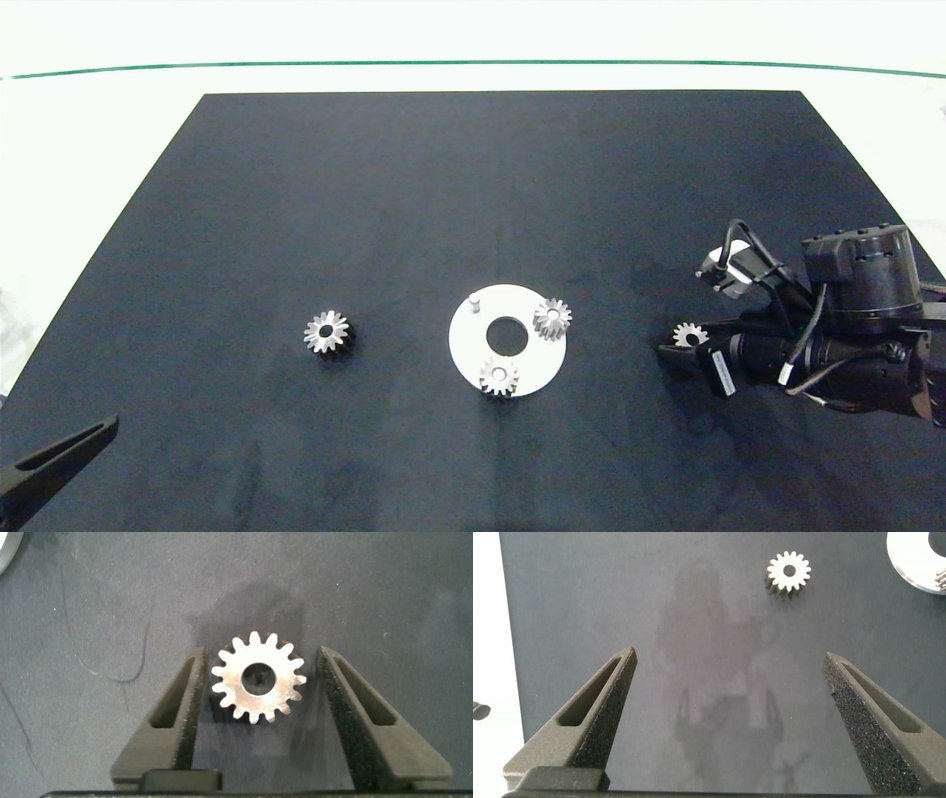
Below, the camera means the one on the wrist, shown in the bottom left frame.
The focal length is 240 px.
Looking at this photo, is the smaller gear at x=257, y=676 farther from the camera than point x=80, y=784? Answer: no
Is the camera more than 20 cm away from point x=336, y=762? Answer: no
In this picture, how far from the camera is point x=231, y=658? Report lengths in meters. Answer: 0.10 m
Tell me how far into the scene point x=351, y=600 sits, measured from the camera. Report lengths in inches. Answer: 5 in
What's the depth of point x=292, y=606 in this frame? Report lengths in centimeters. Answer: 12 cm
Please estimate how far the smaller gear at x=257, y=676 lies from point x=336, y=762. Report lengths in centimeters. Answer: 7 cm
